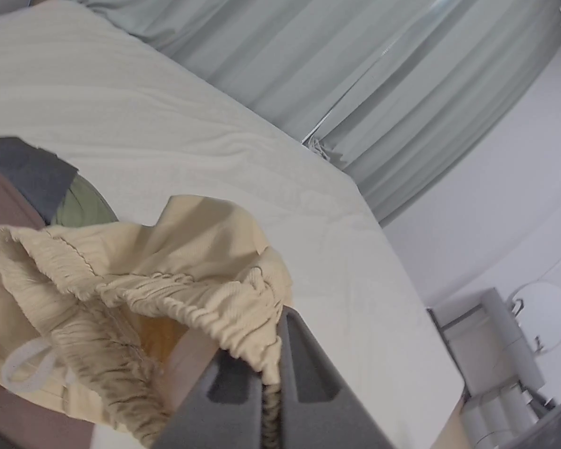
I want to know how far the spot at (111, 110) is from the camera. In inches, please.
16.6 in.
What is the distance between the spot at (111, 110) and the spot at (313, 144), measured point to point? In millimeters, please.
1204 mm.
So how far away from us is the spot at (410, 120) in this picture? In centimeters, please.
145.8 cm.
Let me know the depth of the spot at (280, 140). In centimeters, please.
114.0 cm.
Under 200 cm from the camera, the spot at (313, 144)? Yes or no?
Yes.
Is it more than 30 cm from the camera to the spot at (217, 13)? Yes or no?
Yes.
